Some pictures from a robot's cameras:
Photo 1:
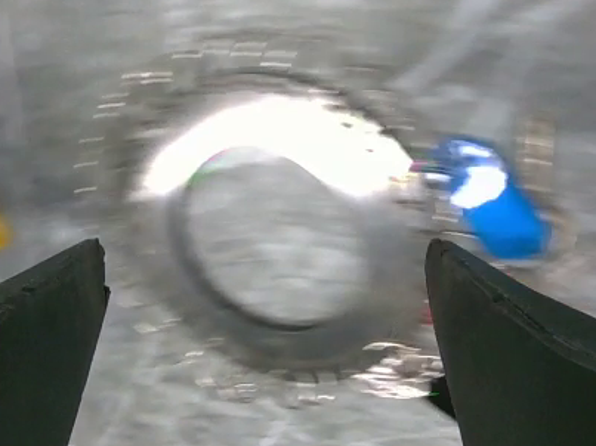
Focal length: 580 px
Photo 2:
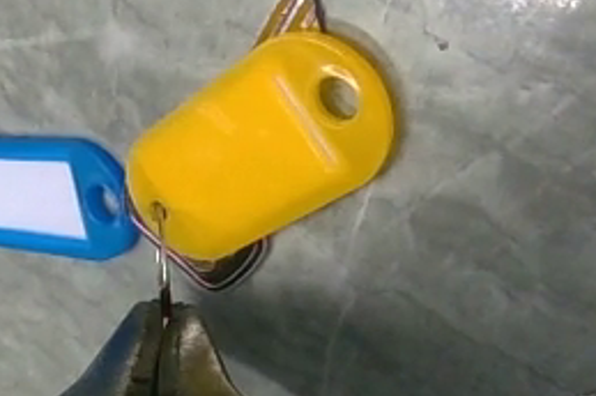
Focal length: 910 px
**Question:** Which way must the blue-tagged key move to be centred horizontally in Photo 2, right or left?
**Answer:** Right.

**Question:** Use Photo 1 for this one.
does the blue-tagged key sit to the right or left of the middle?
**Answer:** Right.

